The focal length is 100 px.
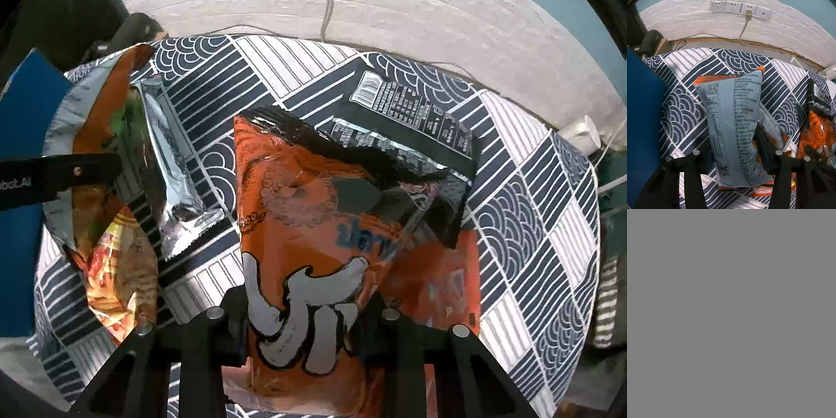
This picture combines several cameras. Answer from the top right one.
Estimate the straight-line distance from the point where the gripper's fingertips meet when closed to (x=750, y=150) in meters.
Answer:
0.054

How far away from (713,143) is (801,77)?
218 millimetres

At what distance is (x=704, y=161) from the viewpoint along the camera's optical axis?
7.0 cm

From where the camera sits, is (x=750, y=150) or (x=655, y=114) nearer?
(x=750, y=150)

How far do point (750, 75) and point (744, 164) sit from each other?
0.084m

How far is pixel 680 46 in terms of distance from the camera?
578mm

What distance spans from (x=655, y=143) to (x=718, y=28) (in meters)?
0.685

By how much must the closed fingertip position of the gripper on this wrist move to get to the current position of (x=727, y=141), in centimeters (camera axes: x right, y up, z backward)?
(-1.1, 0.9, 5.0)

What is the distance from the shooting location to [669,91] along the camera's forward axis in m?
0.139

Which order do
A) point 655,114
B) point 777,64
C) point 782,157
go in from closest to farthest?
point 782,157
point 655,114
point 777,64

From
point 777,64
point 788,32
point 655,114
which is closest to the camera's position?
point 655,114

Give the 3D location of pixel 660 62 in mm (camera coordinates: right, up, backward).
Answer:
(-143, 85, -145)

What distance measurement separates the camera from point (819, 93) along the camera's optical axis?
0.156m

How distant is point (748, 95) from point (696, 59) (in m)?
0.121

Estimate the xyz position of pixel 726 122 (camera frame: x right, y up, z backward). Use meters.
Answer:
(-0.005, -0.015, -0.080)

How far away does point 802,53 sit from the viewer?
610mm

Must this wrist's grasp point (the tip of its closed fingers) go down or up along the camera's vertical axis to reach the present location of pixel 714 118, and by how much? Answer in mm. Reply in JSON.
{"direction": "up", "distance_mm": 28}

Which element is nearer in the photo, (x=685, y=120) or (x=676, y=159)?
(x=676, y=159)

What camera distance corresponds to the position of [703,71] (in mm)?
145

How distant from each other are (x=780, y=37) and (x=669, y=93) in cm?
75.3

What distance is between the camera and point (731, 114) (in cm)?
7.9

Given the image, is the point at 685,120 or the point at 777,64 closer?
the point at 685,120

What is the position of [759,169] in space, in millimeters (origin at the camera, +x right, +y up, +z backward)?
(28, -65, -81)

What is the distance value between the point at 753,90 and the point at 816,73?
1092mm

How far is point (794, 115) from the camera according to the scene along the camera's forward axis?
0.565 feet

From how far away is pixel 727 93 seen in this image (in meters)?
0.083

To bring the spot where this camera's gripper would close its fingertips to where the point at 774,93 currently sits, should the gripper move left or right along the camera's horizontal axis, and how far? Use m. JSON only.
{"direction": "right", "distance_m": 0.072}
